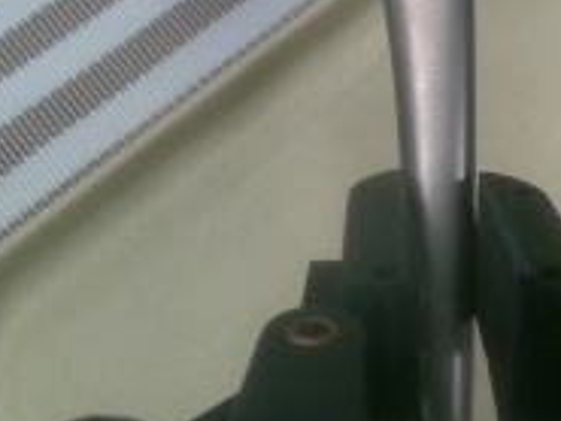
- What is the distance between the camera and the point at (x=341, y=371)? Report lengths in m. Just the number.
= 0.065
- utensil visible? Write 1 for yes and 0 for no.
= 1
